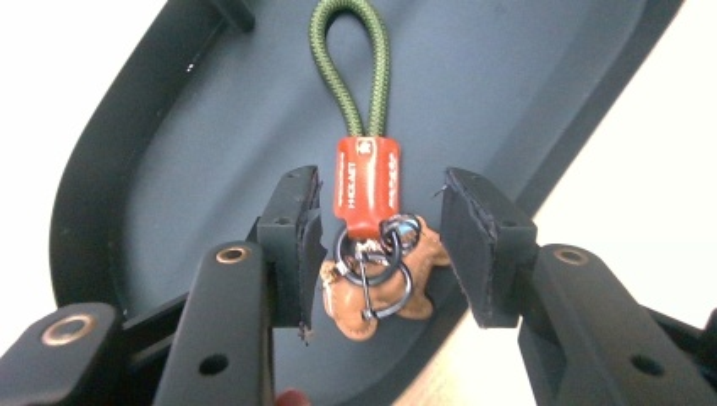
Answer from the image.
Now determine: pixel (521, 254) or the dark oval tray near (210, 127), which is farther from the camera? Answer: The dark oval tray near (210, 127)
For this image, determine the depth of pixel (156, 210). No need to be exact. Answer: 17 cm
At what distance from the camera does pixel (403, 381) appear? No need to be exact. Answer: 15 cm
